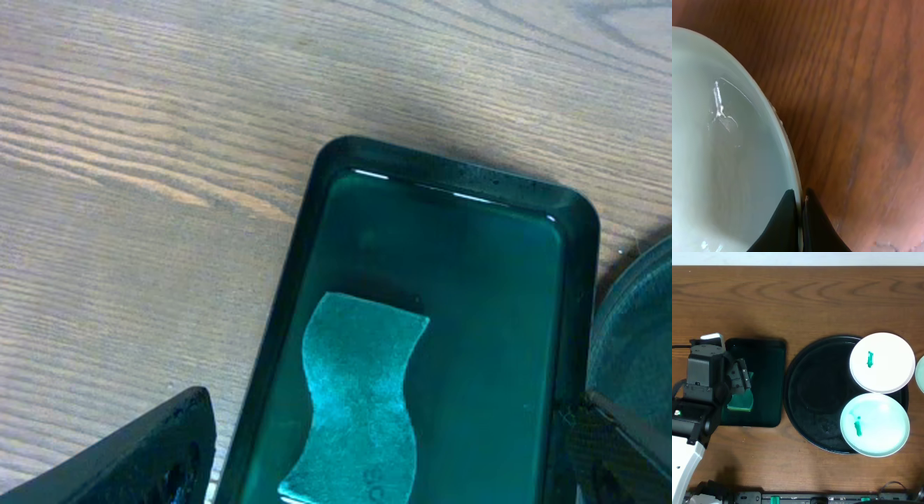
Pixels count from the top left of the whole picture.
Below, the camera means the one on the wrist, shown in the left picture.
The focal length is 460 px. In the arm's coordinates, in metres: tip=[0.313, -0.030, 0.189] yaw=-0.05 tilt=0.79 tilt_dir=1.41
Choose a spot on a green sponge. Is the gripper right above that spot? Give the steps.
Green sponge: pixel (354, 399)
Spot straight below the gripper: (354, 408)
Gap right in the image ≈ 0.000 m
Gap up in the image ≈ 0.004 m
Image right, in the arm's axes = (cos(yaw), sin(yaw)) = (cos(-0.05), sin(-0.05)) = (0.999, -0.050)
Image up, in the arm's axes = (-sin(yaw), cos(yaw)) = (0.050, 0.999)
Move = gap right * image right + gap up * image up = 0.000 * (0.999, -0.050) + 0.004 * (0.050, 0.999) = (0.000, 0.004) m
New position = tip + move = (0.313, -0.030) + (0.000, 0.004) = (0.313, -0.026) m
Distance to move = sqrt(0.000^2 + 0.004^2) = 0.004 m
Lined up (within 0.02 m)? 0.004 < 0.02, so yes
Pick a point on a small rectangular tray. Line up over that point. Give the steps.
Small rectangular tray: pixel (503, 196)
Spot straight below the gripper: (354, 408)
Gap right in the image ≈ 0.100 m
Gap up in the image ≈ 0.143 m
Image right, in the arm's axes = (cos(yaw), sin(yaw)) = (cos(-0.05), sin(-0.05)) = (0.999, -0.050)
Image up, in the arm's axes = (-sin(yaw), cos(yaw)) = (0.050, 0.999)
Move = gap right * image right + gap up * image up = 0.100 * (0.999, -0.050) + 0.143 * (0.050, 0.999) = (0.107, 0.138) m
New position = tip + move = (0.313, -0.030) + (0.107, 0.138) = (0.420, 0.108) m
Distance to move = sqrt(0.107^2 + 0.138^2) = 0.175 m
Lined up before the move (within 0.02 m)? 0.175 >= 0.02, so no
